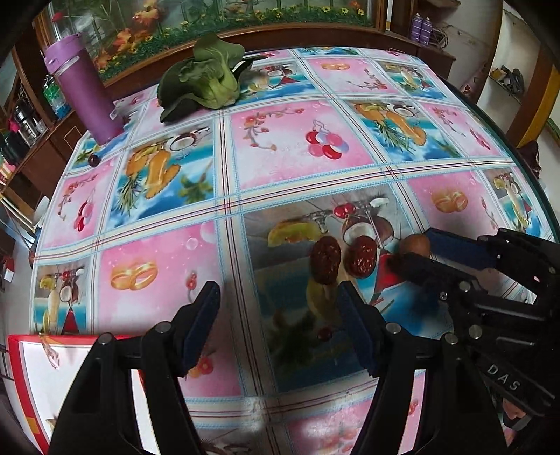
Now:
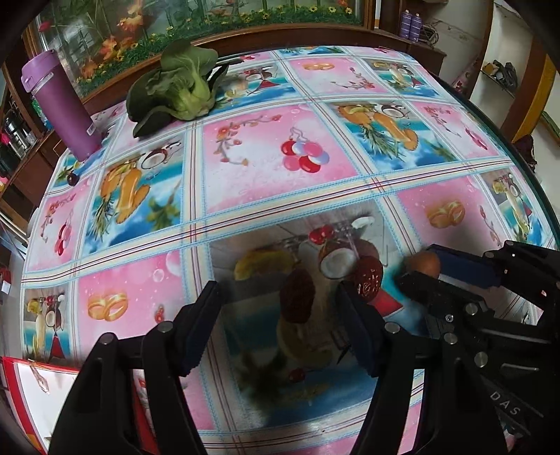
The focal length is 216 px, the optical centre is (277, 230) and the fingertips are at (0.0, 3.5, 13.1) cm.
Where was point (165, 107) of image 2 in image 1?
[193, 95]
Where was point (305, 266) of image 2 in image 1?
[331, 235]
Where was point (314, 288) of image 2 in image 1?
[339, 254]
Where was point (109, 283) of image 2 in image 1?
[137, 253]
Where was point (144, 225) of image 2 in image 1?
[176, 199]
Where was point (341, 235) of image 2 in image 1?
[361, 211]
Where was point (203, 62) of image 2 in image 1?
[232, 55]
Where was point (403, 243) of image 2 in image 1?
[413, 221]
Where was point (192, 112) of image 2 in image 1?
[220, 101]
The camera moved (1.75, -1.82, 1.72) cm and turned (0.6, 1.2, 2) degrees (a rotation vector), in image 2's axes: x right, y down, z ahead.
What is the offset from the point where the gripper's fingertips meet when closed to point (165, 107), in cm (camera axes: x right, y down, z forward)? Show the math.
Match in image 1: (193, 95)
Lens distortion: too large to triangulate
Depth by eye ≈ 20.0 cm
Right of the camera ≈ -13.4 cm
Down from the camera ≈ -14.7 cm
From the fingertips = (right, down, depth) - fingertips = (-13.4, -14.7, 20.0) - (0.0, 3.5, 13.1) = (-13.4, -18.2, 6.9) cm
Between the fingers? no
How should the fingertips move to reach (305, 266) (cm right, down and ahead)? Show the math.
Match in image 1: (331, 235)
Lens distortion: small
Corrected for the turn = (331, 235) rotated by (-0.6, -1.2, -2) degrees = (326, 235)
Shift in y = 235 - 266 = -31 px
Pixels from centre = 235 - 230 = 5 px
Depth = (focal length * move down - pixels from centre * move ahead) / shift = (216 * (-1.82) - 5 * 1.72) / (-31) = (-393.12 - 8.6) / (-31) = -401.72 / (-31) = 13.0 cm
Right of the camera = (x - centre x) * depth / focal length = (305 - 277) * 13.0 / 216 = 1.7 cm
Down from the camera = (y - centre y) * depth / focal length = (266 - 230) * 13.0 / 216 = 2.2 cm
From the fingertips = (right, down, depth) - fingertips = (1.7, 2.2, 13.0) - (0.0, 3.5, 13.1) = (1.7, -1.3, -0.1) cm
Between the fingers? maybe
